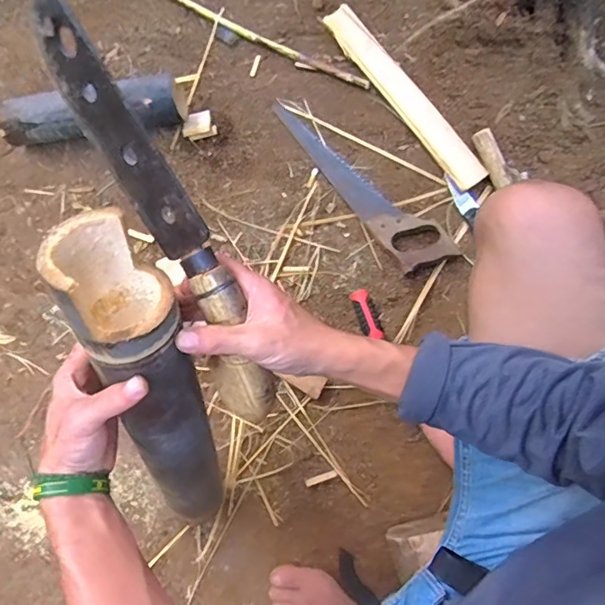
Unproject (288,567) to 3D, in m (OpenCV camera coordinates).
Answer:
(-0.020, 0.381, 0.708)

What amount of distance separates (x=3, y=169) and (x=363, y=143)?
0.662m

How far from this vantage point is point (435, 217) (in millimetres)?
813

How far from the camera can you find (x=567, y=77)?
813 millimetres

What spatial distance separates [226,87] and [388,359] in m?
0.731

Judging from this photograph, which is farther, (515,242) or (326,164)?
(326,164)

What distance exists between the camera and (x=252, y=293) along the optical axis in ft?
1.353

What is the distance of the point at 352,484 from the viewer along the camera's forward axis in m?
0.751

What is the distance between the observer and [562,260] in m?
0.434

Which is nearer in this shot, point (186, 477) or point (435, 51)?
point (186, 477)

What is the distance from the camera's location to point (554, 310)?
1.469ft

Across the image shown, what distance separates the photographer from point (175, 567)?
73.3cm

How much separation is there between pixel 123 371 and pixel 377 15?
0.830m

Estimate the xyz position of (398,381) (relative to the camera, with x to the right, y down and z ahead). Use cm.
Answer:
(8.1, 6.6, 41.5)

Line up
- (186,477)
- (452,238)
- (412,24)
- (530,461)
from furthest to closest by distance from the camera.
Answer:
(412,24) > (452,238) > (186,477) > (530,461)

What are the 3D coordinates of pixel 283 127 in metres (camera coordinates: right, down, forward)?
(-0.034, -0.314, 0.887)

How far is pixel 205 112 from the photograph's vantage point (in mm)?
903

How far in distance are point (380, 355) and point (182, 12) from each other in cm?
90.5

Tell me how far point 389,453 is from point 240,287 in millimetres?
470

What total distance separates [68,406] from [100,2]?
0.962m

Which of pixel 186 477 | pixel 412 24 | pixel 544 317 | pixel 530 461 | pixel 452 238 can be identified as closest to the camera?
pixel 530 461

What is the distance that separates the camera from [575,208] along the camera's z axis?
0.436 metres

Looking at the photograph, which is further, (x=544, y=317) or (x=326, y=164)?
(x=326, y=164)
